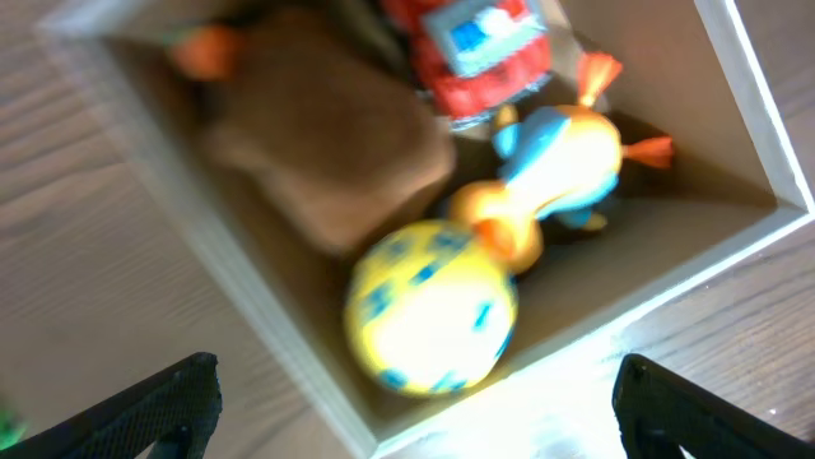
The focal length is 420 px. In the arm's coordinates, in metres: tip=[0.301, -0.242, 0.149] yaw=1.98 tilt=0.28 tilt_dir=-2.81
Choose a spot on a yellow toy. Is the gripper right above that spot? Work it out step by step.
Yellow toy: pixel (562, 151)
Going straight down, the gripper lands at: (404, 295)
Offset right in the picture ≈ 0.072 m
Offset up in the picture ≈ 0.054 m
Picture right, in the arm's axes = (cos(yaw), sin(yaw)) = (cos(1.98), sin(1.98)) = (-0.398, 0.917)
Picture up, in the arm's axes = (-sin(yaw), cos(yaw)) = (-0.917, -0.398)
Move = offset right × picture right + offset up × picture up = 0.072 × (-0.398, 0.917) + 0.054 × (-0.917, -0.398) = (-0.078, 0.045) m
Target = tip + move = (0.301, -0.242) + (-0.078, 0.045) = (0.223, -0.197) m
Length of the move = √((-0.078)² + 0.045²) = 0.090 m
Lined up (within 0.02 m)? 0.090 ≥ 0.02, so no
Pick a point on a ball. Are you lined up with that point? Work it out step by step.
Ball: pixel (431, 310)
Going straight down, the gripper lands at: (404, 295)
Offset right in the picture ≈ 0.010 m
Offset up in the picture ≈ -0.004 m
Picture right, in the arm's axes = (cos(yaw), sin(yaw)) = (cos(1.98), sin(1.98)) = (-0.398, 0.917)
Picture up, in the arm's axes = (-sin(yaw), cos(yaw)) = (-0.917, -0.398)
Move = offset right × picture right + offset up × picture up = 0.010 × (-0.398, 0.917) + (-0.004) × (-0.917, -0.398) = (0.000, 0.011) m
Target = tip + move = (0.301, -0.242) + (0.000, 0.011) = (0.301, -0.231) m
Length of the move = √(0.000² + 0.011²) = 0.011 m
Lined up (within 0.02 m)? 0.011 < 0.02, so yes
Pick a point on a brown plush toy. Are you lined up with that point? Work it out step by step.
Brown plush toy: pixel (329, 131)
Going straight down, the gripper lands at: (404, 295)
Offset right in the picture ≈ -0.030 m
Offset up in the picture ≈ 0.060 m
Picture right, in the arm's axes = (cos(yaw), sin(yaw)) = (cos(1.98), sin(1.98)) = (-0.398, 0.917)
Picture up, in the arm's axes = (-sin(yaw), cos(yaw)) = (-0.917, -0.398)
Move = offset right × picture right + offset up × picture up = -0.030 × (-0.398, 0.917) + 0.060 × (-0.917, -0.398) = (-0.043, -0.051) m
Target = tip + move = (0.301, -0.242) + (-0.043, -0.051) = (0.258, -0.293) m
Length of the move = √((-0.043)² + (-0.051)²) = 0.067 m
Lined up (within 0.02 m)? 0.067 ≥ 0.02, so no
